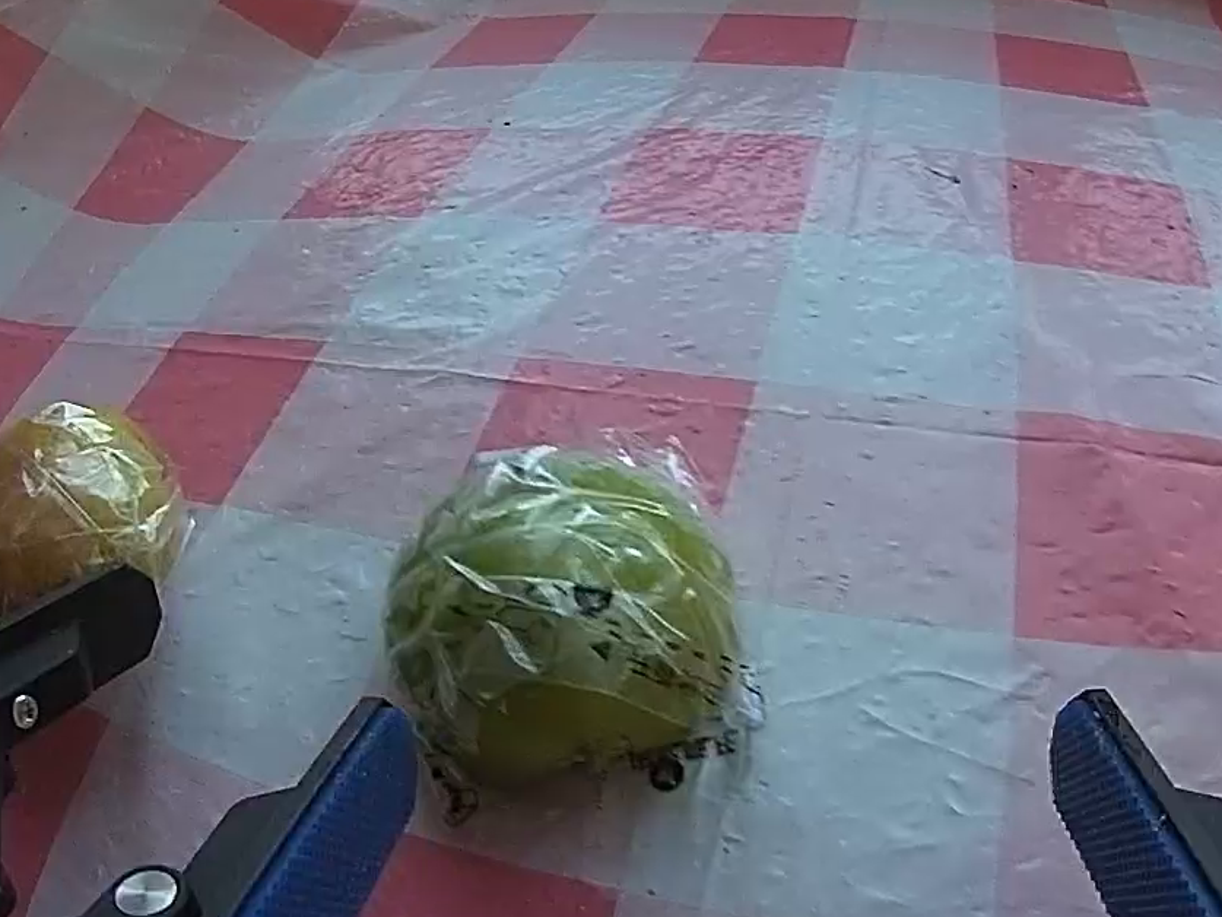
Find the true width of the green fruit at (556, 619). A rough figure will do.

0.05 m.

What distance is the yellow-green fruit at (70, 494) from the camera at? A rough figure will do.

0.13 m.

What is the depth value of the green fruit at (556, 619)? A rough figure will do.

0.12 m.

